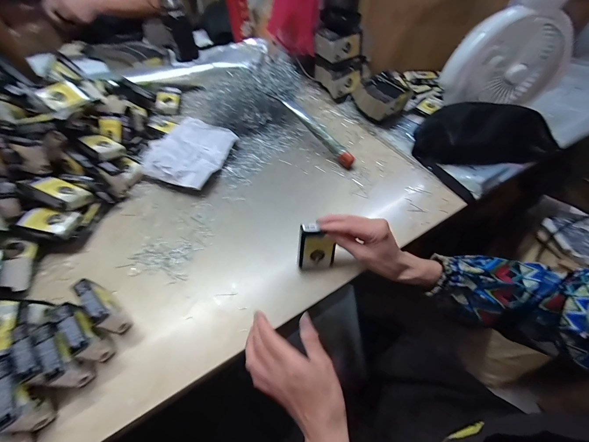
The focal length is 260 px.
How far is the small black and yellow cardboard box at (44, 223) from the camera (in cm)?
42.3
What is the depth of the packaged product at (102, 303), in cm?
35.2
